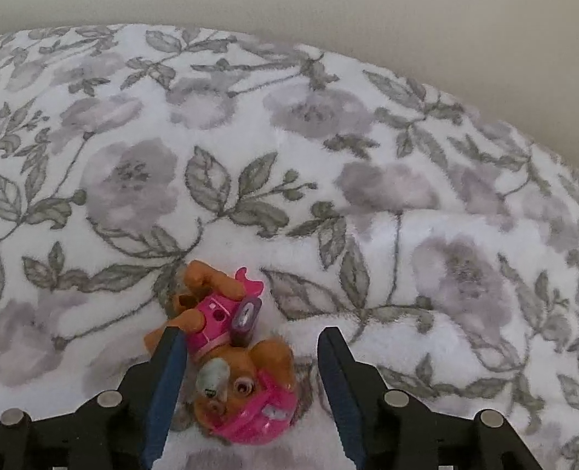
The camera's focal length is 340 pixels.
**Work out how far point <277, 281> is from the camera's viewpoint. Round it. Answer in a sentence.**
From where the picture was taken, point <277, 281> is about 16 centimetres away.

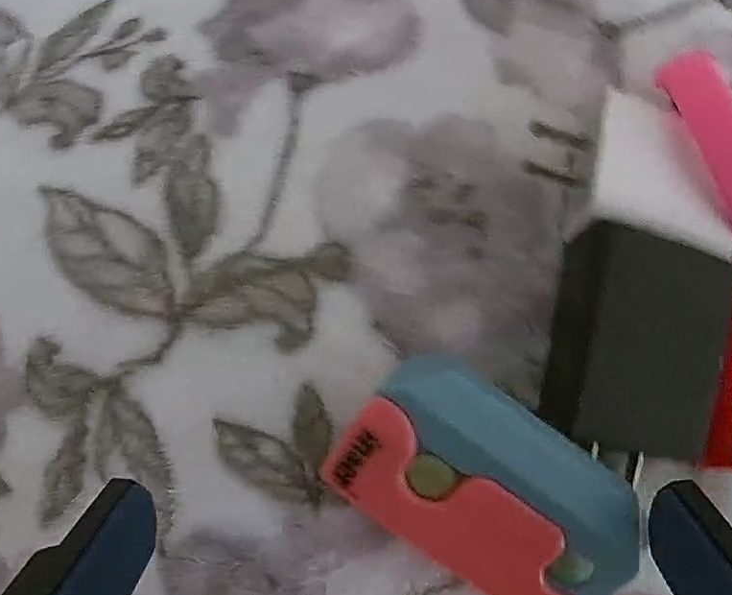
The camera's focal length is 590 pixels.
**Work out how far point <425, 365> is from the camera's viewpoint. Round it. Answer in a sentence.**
From where the picture was taken, point <425, 365> is about 12 centimetres away.

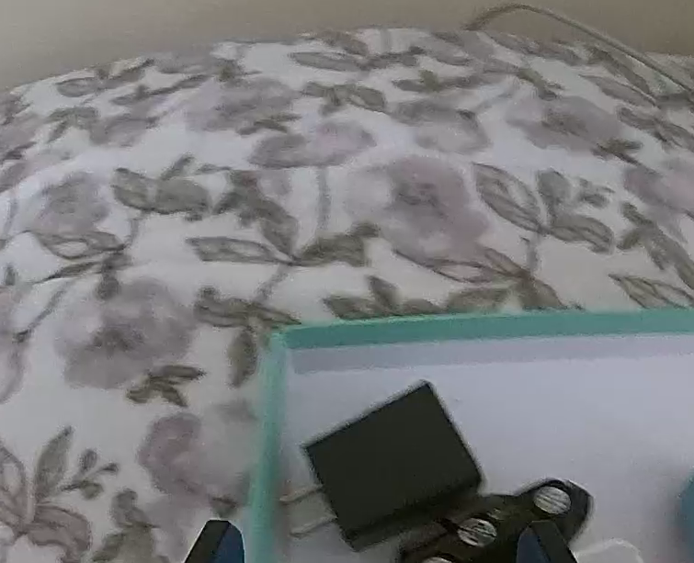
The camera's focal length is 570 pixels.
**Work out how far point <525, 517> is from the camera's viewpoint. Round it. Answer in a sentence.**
From where the picture was taken, point <525, 517> is about 16 centimetres away.

